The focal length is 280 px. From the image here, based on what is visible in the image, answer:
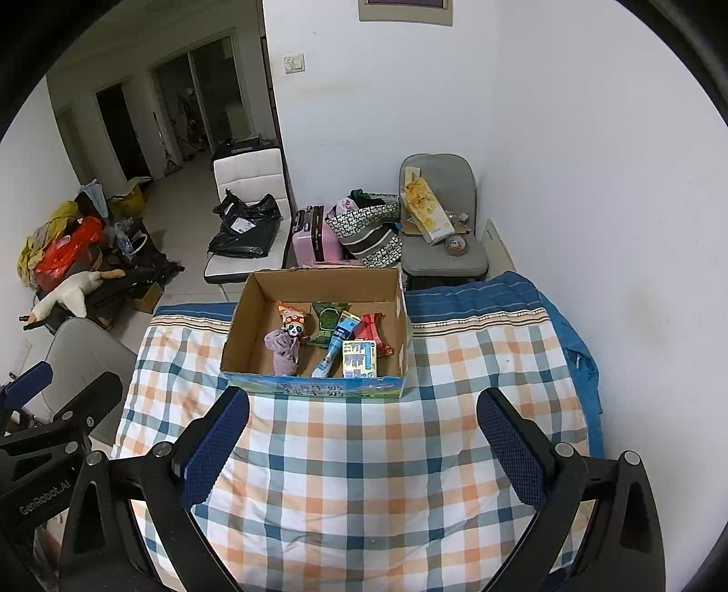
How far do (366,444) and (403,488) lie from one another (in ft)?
0.36

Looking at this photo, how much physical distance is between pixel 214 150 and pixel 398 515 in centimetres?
484.3

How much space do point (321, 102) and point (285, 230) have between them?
681 mm

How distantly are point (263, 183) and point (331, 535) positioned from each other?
1.46 m

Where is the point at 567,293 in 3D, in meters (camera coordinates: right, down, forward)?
(0.579, -0.041, 0.629)

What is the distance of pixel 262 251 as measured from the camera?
1263mm

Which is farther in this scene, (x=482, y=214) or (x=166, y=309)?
(x=482, y=214)

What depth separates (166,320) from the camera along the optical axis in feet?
2.18

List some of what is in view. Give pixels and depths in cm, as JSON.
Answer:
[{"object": "checked cloth desk", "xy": [364, 455], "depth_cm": 46.1}]

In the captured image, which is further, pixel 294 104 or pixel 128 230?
pixel 128 230

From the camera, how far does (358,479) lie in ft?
1.42

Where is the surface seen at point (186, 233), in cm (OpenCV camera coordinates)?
(-167.2, -72.3, 225.9)

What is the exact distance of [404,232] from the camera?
1329 millimetres

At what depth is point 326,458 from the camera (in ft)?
1.50

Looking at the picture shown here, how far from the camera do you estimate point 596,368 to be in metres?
0.48

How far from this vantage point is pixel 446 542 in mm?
349

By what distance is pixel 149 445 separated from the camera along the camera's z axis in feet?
1.45

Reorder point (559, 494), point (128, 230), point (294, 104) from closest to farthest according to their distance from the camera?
point (559, 494), point (294, 104), point (128, 230)
